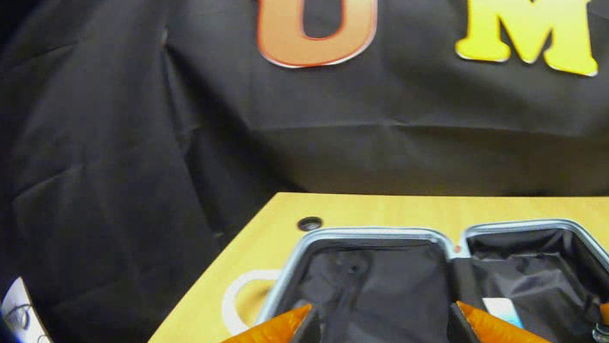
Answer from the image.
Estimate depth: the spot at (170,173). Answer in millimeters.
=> 691 mm.
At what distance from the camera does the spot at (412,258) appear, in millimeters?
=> 324 mm.
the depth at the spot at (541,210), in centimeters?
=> 41.6 cm.
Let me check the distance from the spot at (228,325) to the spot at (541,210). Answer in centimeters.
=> 62.2 cm.
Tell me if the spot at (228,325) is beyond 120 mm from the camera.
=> Yep.
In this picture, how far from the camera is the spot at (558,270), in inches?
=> 9.7 in.
